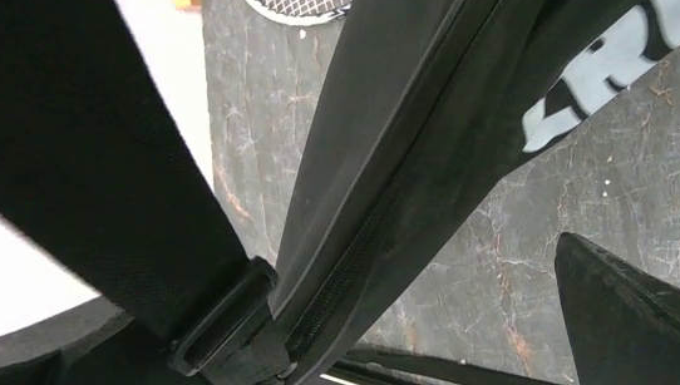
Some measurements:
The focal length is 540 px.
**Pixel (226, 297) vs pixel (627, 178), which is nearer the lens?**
pixel (226, 297)

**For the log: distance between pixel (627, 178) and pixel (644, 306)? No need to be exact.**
9 inches

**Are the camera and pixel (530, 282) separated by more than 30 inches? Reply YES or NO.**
NO

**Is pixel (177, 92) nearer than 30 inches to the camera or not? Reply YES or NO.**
YES

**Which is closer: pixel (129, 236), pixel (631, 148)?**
pixel (129, 236)

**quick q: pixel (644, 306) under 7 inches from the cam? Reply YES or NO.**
YES

